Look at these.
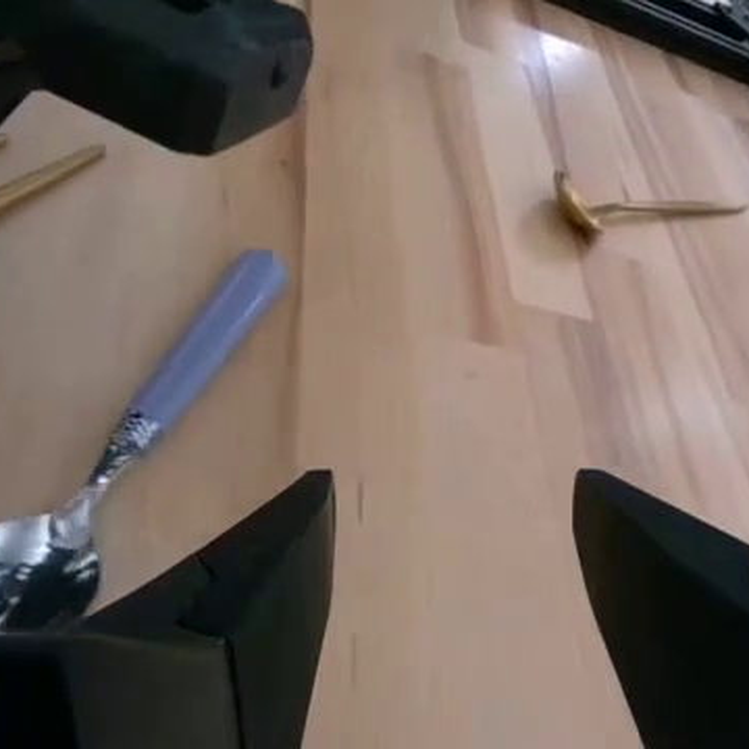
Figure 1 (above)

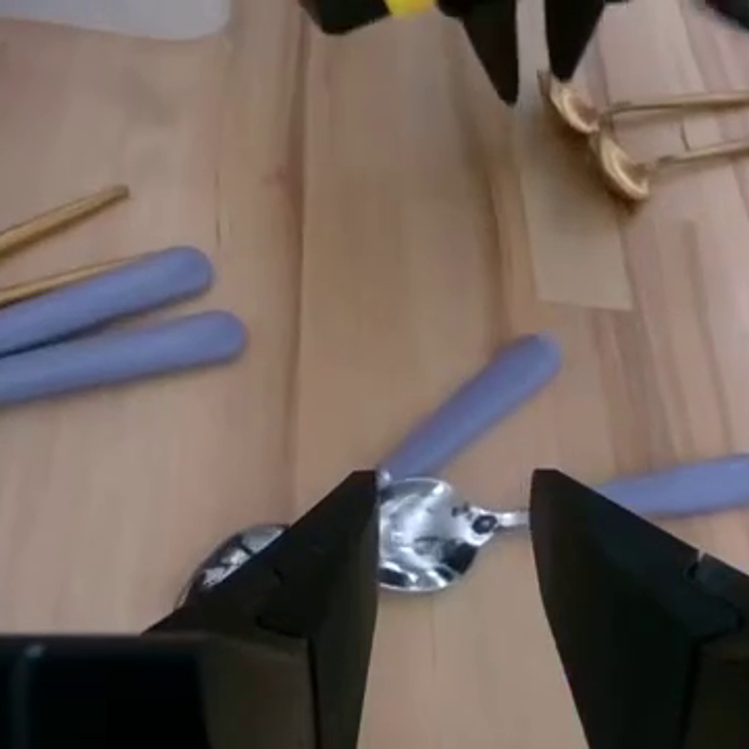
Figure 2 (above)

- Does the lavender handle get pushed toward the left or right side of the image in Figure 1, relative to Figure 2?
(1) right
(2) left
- (2)
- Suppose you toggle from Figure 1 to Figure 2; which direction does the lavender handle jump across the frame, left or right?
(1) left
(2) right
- (2)
